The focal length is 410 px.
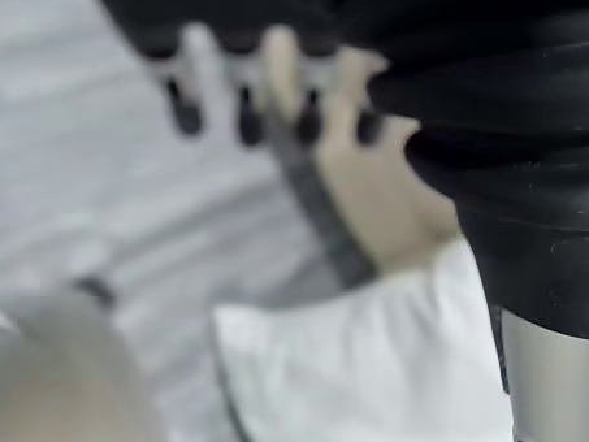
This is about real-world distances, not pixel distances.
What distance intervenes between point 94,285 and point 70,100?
0.880 ft

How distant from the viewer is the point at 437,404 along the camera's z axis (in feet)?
1.095

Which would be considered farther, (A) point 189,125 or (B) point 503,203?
(A) point 189,125

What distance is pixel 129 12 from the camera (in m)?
0.085

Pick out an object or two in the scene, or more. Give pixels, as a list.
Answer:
- white cushion (380,386)

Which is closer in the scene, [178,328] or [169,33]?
[169,33]

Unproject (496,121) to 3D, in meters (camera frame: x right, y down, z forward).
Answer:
(0.030, -0.015, 0.060)

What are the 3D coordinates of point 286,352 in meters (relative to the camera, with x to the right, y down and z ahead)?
(-0.008, 0.141, 0.436)

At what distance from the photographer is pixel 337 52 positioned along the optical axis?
12.4cm

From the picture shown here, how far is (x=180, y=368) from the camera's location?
0.517 meters

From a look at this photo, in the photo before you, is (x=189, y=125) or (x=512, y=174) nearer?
(x=512, y=174)

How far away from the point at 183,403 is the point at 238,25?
509mm

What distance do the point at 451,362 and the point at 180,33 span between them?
0.324 meters

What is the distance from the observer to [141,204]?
56.9 cm

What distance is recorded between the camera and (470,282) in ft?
1.108

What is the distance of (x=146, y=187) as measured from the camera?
57.8 centimetres

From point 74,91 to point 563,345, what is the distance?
2.174 feet

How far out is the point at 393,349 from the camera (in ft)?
1.198
